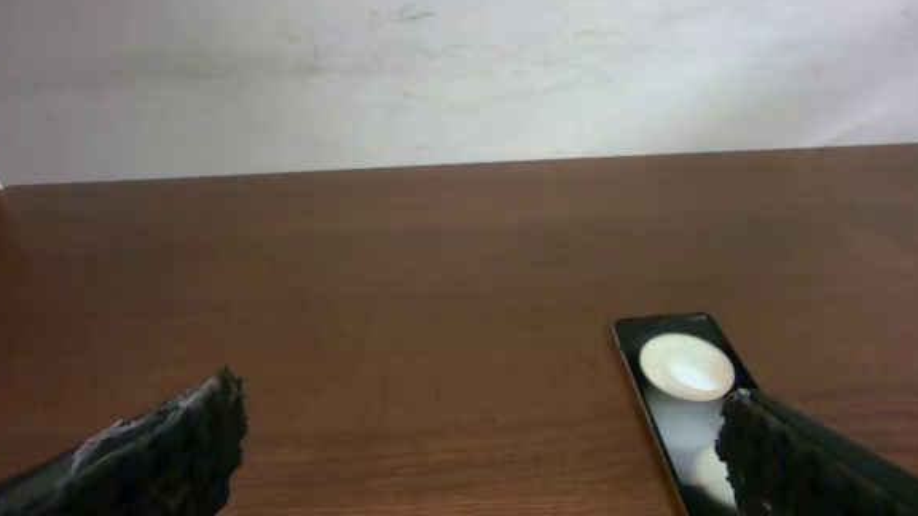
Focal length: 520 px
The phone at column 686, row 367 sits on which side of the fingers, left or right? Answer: right
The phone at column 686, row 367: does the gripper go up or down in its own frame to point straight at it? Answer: down
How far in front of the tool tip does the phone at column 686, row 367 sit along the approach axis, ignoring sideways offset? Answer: approximately 182 mm
